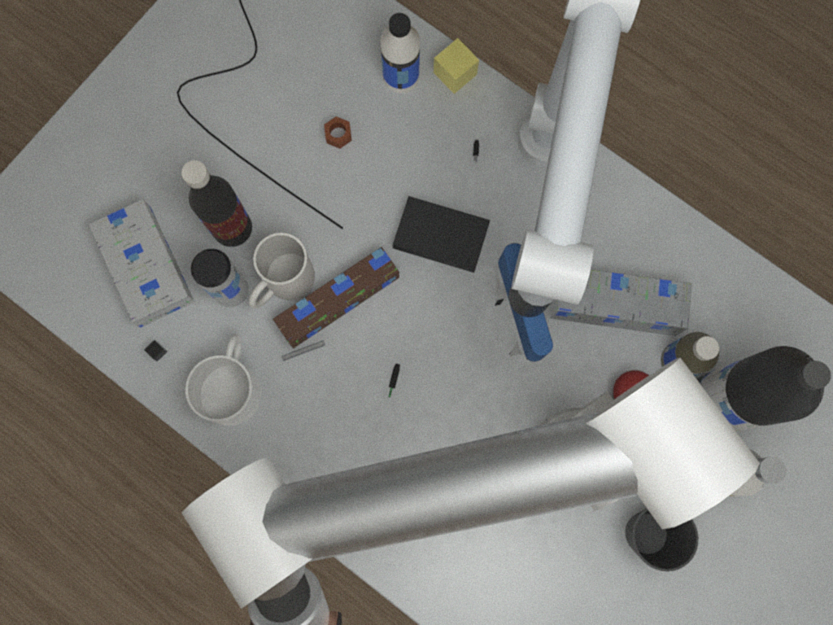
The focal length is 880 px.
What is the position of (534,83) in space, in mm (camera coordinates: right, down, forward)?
(285, -551, 2109)

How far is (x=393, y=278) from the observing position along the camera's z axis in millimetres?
1261

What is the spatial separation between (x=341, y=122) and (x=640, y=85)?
3.499 feet

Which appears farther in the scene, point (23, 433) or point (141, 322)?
point (23, 433)

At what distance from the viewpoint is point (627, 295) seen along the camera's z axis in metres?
1.214

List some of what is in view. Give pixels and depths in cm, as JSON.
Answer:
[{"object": "mug", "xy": [281, 267], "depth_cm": 128.0}]

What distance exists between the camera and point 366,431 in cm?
123.8

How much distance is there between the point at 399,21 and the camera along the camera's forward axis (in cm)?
119.0

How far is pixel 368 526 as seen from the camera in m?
0.785

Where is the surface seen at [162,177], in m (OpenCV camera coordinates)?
(-0.380, -0.202, 1.311)

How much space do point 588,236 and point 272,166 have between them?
483 mm

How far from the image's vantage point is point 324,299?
4.049 feet

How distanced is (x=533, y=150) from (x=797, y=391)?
0.518m

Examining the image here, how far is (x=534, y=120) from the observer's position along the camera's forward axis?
47.03 inches

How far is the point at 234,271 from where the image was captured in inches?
46.17

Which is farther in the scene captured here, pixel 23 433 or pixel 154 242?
pixel 23 433

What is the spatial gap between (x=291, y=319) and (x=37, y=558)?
41.50 inches

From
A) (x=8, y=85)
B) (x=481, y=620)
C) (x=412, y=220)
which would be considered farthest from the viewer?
(x=8, y=85)
